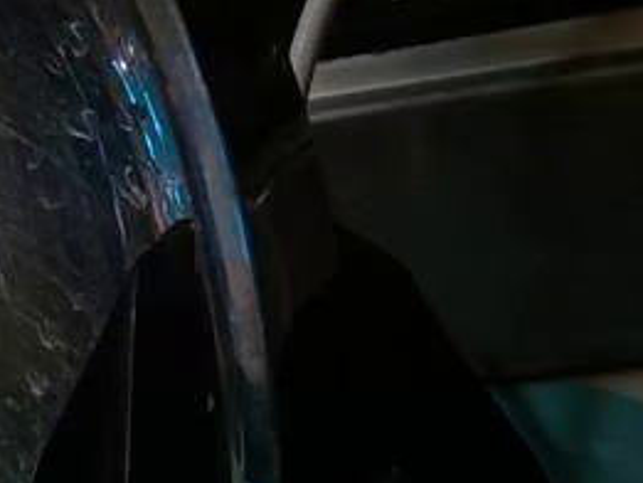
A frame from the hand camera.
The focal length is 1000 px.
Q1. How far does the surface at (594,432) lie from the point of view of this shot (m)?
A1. 0.504m

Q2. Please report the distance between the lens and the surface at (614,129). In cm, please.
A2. 45.2cm

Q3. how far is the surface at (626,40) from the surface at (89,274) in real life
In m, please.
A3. 0.377m

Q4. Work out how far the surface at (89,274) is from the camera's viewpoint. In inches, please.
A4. 4.3in

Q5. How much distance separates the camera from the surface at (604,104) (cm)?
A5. 44.7cm

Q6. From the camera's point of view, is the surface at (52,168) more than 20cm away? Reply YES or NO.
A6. NO

